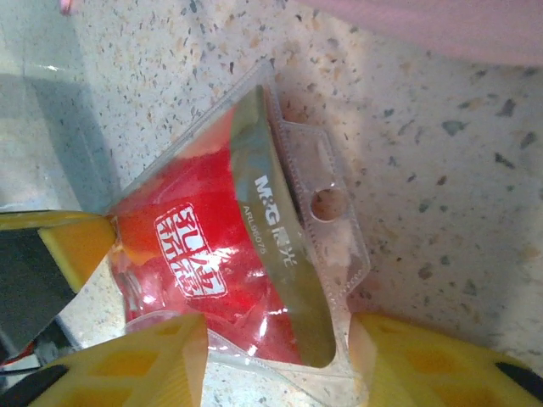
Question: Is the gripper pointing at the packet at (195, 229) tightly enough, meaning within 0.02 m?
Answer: Nope

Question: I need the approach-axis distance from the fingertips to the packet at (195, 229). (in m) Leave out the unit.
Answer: 0.03

